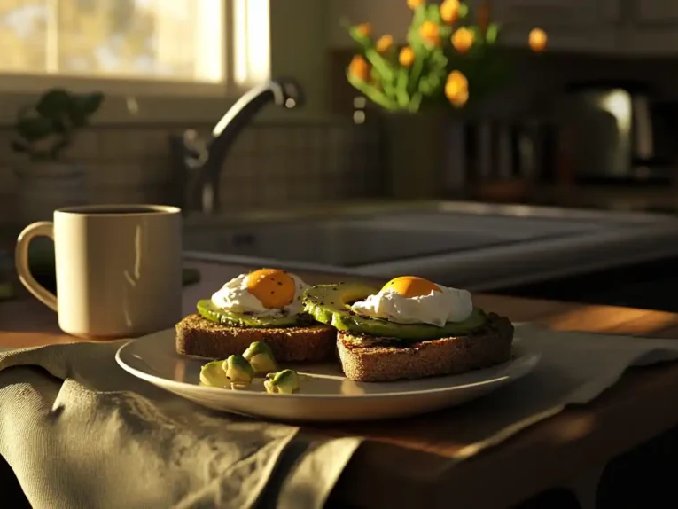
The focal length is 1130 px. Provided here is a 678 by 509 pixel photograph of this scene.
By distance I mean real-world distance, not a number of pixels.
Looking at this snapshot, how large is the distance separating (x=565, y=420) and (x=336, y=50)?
202cm

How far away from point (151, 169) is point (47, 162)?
0.35 metres

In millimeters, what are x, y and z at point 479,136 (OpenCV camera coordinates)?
(344, -289, 2755)

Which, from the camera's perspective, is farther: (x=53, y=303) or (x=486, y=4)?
(x=486, y=4)

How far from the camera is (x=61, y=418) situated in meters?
0.74

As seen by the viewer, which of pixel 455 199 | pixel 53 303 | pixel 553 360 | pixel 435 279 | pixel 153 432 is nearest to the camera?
pixel 153 432

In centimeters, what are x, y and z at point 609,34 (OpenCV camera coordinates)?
(74, -60, 307)

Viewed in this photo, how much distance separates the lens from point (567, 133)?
10.7 feet

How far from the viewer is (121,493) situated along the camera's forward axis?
0.68 meters

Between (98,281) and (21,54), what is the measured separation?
1305 millimetres

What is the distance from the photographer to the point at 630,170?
3206 millimetres

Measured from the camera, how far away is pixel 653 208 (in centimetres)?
252

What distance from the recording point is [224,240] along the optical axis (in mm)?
2010

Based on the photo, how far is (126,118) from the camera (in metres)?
2.17

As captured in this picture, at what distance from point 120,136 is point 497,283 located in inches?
35.2

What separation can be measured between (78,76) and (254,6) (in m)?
0.47

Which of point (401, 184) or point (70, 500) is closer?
point (70, 500)

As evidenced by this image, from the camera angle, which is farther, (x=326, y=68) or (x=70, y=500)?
(x=326, y=68)

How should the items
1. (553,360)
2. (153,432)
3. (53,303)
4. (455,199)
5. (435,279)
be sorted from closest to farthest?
(153,432) → (553,360) → (53,303) → (435,279) → (455,199)

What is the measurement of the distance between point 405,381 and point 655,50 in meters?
2.63

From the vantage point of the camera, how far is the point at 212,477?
0.65 meters

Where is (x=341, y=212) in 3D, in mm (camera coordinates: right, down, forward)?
(5, -86, 2305)

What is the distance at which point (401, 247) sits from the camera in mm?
2208
